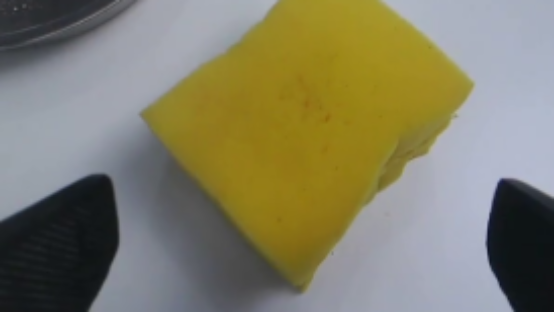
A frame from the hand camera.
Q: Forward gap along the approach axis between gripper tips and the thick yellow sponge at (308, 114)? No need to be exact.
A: around 8 cm
